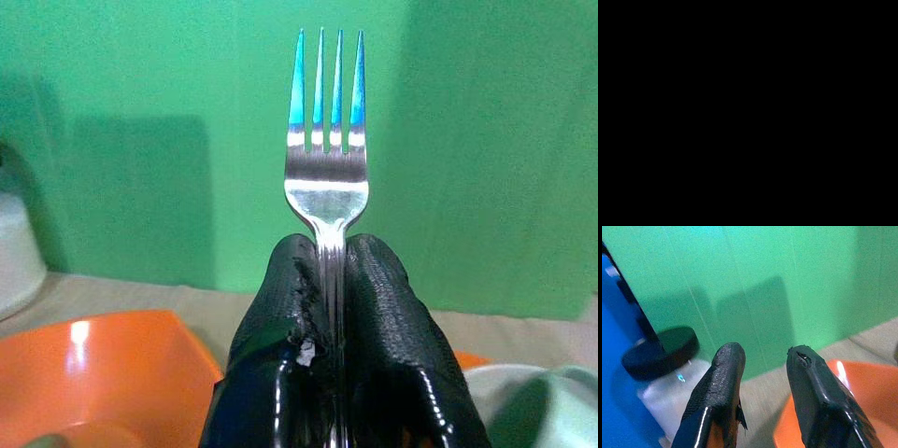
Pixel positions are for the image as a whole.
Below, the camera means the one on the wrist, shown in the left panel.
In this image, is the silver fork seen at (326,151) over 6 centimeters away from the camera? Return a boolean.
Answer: true
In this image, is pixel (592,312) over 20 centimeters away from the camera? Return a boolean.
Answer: true
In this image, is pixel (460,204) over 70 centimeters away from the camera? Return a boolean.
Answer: false
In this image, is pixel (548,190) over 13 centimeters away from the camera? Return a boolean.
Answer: true
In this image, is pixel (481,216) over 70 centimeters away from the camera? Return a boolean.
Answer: false
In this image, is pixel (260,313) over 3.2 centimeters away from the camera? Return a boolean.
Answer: true
